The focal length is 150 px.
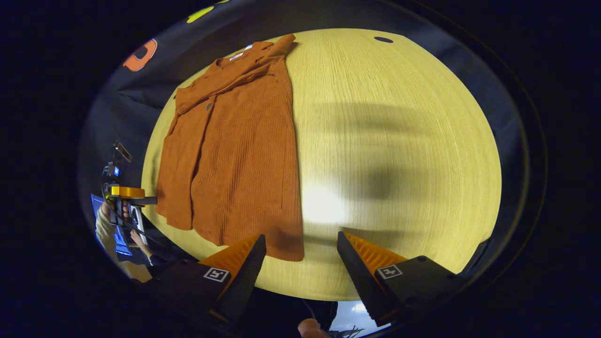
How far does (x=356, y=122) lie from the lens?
0.18 m

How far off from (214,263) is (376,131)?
8.91 inches

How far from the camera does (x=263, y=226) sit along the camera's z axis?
0.591ft

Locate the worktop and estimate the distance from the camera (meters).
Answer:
(399, 141), 0.157 meters

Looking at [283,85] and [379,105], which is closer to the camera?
[379,105]

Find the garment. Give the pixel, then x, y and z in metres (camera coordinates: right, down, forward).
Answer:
(235, 150), at (-0.104, -0.040, 0.219)

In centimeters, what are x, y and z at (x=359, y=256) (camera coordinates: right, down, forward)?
(4.4, 7.2, 9.2)

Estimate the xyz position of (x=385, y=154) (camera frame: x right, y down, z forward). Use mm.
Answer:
(101, -25, 160)

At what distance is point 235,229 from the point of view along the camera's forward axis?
0.19m

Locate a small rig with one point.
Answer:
[123, 196]

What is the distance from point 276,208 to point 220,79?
0.39 metres

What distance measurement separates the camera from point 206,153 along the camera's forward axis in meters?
0.23

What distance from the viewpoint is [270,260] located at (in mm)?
174

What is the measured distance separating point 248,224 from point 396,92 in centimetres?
31.0

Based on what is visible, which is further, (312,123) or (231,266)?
(312,123)

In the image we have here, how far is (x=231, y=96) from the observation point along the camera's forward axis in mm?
254

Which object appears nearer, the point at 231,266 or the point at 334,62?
the point at 231,266

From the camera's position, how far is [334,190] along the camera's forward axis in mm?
171

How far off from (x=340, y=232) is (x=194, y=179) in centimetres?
25.7

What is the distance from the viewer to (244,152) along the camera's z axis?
0.21 metres
